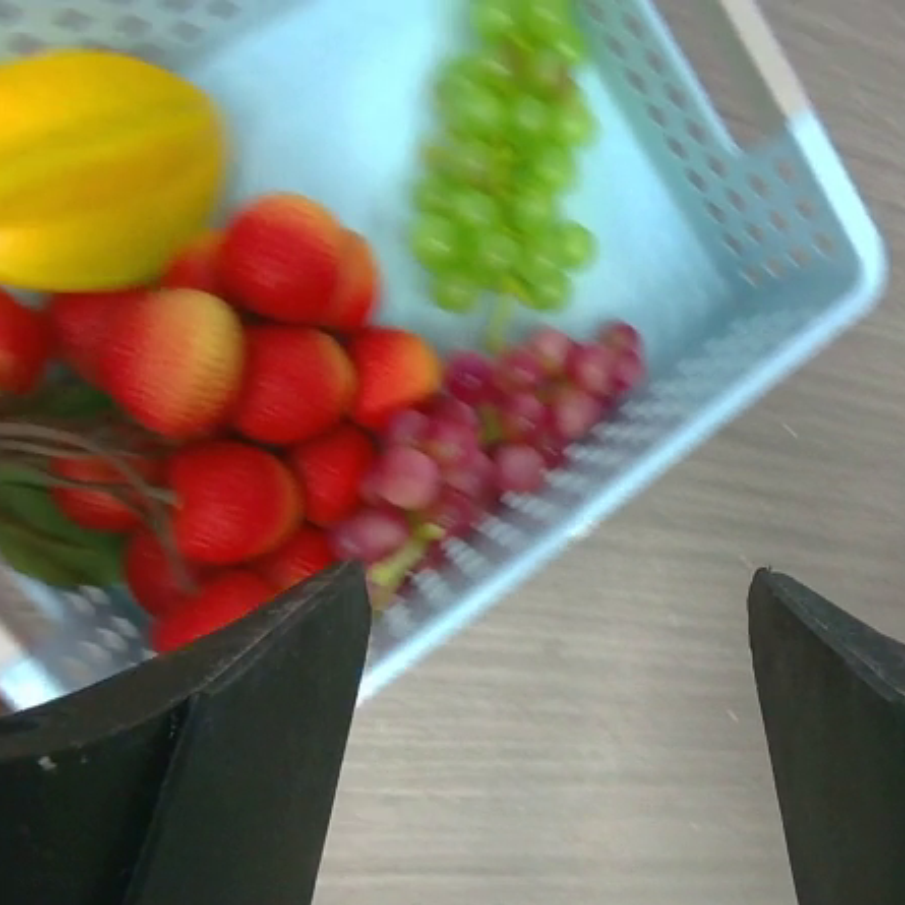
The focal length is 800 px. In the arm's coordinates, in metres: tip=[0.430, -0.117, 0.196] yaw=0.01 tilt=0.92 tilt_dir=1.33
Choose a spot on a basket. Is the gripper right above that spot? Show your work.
Basket: pixel (741, 255)
Where the gripper would land: (443, 541)
Gap right in the image ≈ 0.123 m
Gap up in the image ≈ 0.115 m
Image right, in the arm's axes = (cos(yaw), sin(yaw)) = (cos(0.01), sin(0.01)) = (1.000, 0.010)
Image up, in the arm's axes = (-sin(yaw), cos(yaw)) = (-0.010, 1.000)
Move = gap right × image right + gap up × image up = 0.123 × (1.000, 0.010) + 0.115 × (-0.010, 1.000) = (0.122, 0.116) m
Target = tip + move = (0.430, -0.117) + (0.122, 0.116) = (0.552, -0.001) m
Length of the move = √(0.122² + 0.116²) = 0.168 m
Lined up (within 0.02 m)? 0.168 ≥ 0.02, so no
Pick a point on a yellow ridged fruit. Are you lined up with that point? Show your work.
Yellow ridged fruit: pixel (68, 163)
Where the gripper would land: (443, 541)
Gap right in the image ≈ -0.109 m
Gap up in the image ≈ 0.108 m
Image right, in the arm's axes = (cos(yaw), sin(yaw)) = (cos(0.01), sin(0.01)) = (1.000, 0.010)
Image up, in the arm's axes = (-sin(yaw), cos(yaw)) = (-0.010, 1.000)
Move = gap right × image right + gap up × image up = -0.109 × (1.000, 0.010) + 0.108 × (-0.010, 1.000) = (-0.110, 0.107) m
Target = tip + move = (0.430, -0.117) + (-0.110, 0.107) = (0.320, -0.010) m
Length of the move = √((-0.110)² + 0.107²) = 0.153 m
Lined up (within 0.02 m)? 0.153 ≥ 0.02, so no
